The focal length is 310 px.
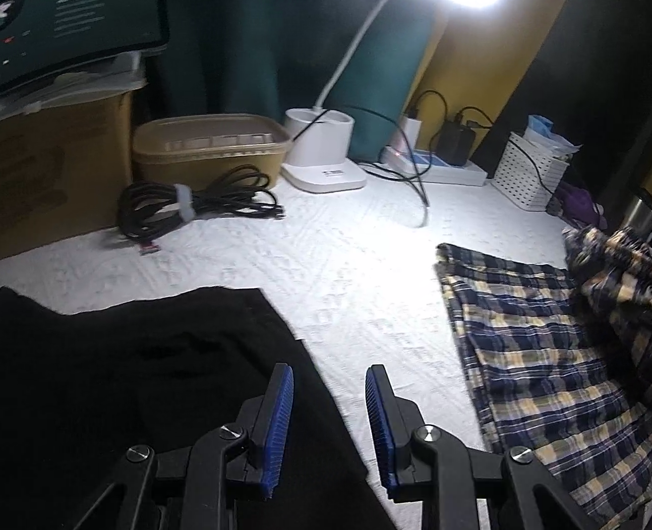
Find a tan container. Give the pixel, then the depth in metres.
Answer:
(211,144), 0.266 metres

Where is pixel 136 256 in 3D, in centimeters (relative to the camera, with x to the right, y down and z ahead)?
(-15.1, -1.0, 21.5)

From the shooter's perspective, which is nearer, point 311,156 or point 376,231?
point 376,231

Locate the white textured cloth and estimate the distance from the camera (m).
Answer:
(342, 265), 0.260 m

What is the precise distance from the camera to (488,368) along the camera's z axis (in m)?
0.19

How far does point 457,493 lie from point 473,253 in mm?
271

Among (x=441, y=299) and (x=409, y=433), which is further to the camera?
(x=441, y=299)

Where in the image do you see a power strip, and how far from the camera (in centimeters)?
[438,169], 44.0 centimeters

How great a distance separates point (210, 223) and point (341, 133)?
0.657ft

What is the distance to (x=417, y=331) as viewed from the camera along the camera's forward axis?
8.79 inches

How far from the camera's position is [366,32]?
0.27 m

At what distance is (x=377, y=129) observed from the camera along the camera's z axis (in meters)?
0.40

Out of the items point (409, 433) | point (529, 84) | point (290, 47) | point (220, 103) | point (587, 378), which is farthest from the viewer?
point (529, 84)

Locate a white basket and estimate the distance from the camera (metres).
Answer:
(534, 174), 0.430 metres

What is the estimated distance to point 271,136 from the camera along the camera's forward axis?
0.31 m

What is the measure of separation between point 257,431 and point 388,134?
1.393ft

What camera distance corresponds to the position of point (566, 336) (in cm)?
23.0

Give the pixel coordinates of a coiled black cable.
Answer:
[191, 204]

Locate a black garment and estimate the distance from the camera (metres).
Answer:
(105, 391), 0.120 metres

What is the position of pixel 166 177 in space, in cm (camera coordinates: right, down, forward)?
(-14.6, -8.3, 25.0)

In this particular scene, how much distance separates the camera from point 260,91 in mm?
329

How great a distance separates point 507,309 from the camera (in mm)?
249

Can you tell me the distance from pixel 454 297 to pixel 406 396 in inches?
4.25
